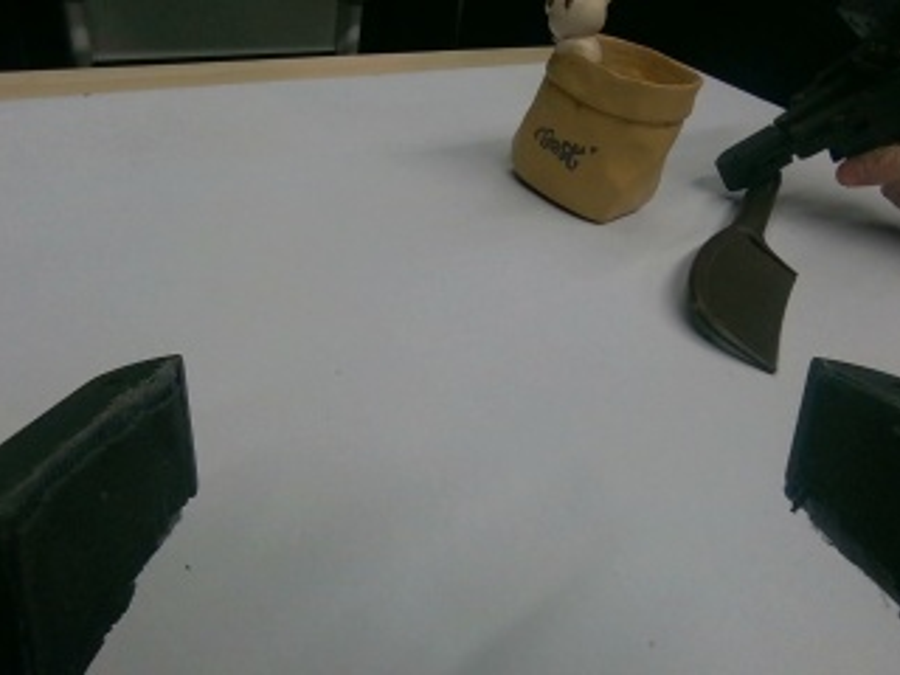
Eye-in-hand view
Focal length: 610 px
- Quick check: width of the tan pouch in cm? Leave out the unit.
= 7.2
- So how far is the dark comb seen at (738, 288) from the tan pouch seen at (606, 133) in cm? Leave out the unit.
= 10.0
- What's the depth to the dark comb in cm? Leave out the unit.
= 29.3
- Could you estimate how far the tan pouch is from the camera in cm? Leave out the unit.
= 30.4
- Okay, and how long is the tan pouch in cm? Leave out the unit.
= 10.1
